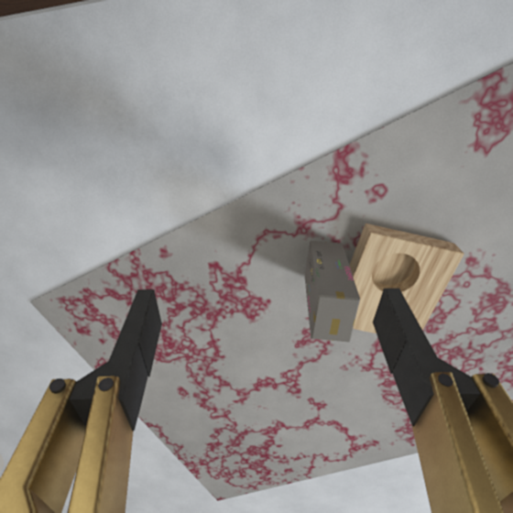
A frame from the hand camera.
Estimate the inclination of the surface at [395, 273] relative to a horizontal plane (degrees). 0
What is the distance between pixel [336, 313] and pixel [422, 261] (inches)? 3.2
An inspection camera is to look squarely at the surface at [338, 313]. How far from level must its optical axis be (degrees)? 90
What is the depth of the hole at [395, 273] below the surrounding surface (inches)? 0.4
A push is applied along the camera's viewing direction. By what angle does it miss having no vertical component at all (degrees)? 62
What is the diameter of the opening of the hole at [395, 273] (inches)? 1.2
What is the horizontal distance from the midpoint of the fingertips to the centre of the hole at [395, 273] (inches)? 3.4
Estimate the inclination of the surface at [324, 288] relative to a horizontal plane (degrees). 90
